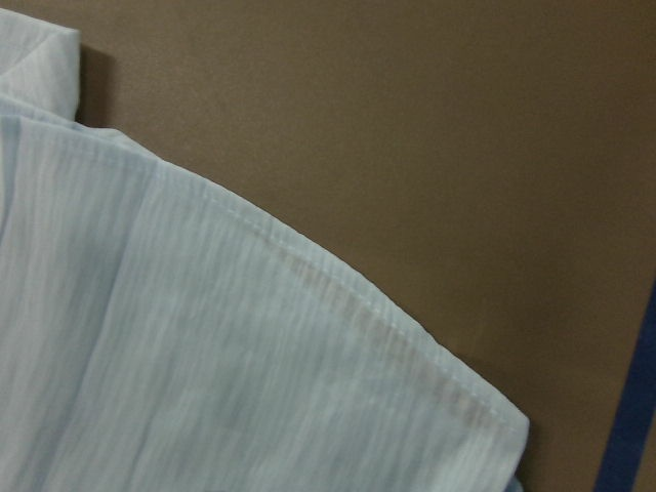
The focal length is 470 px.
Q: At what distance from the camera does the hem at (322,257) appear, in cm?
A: about 16.6 cm
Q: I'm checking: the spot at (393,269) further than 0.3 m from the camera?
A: no
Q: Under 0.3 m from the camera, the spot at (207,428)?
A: yes
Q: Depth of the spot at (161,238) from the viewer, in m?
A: about 0.178 m
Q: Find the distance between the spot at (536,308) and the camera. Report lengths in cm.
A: about 15.2 cm
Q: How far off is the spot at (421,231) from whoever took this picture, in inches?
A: about 6.3 in
